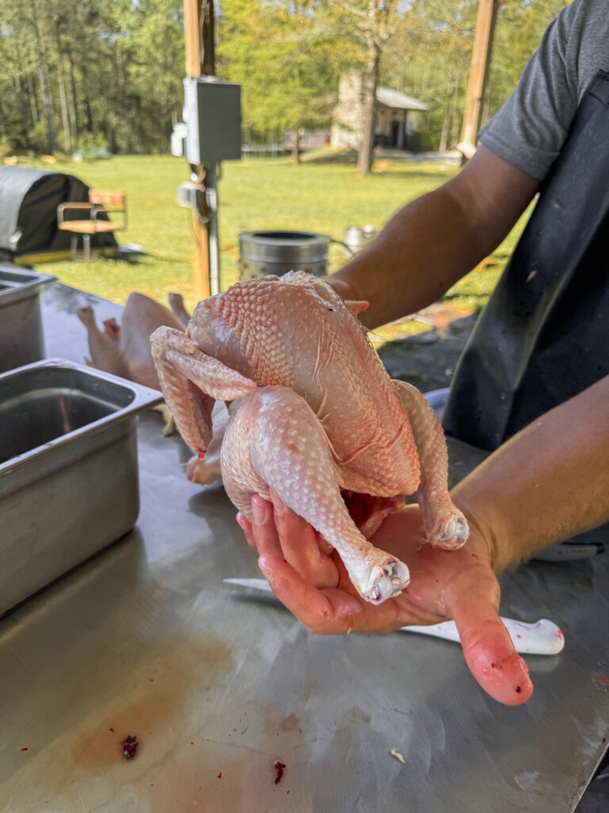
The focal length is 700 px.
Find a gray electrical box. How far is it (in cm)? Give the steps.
Position in the image: (212, 121)
Endpoints: (209, 76), (214, 163)
Span in the image = sqrt((214 - 209)**2 + (163 - 76)**2) = 87 px
True span ~ 37.0 cm
Depth = focal length * true span / span in the image = 700 * 37.0 / 87 = 297.7 cm
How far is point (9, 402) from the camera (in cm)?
146.2
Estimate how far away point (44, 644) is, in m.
1.258
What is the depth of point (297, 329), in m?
1.170
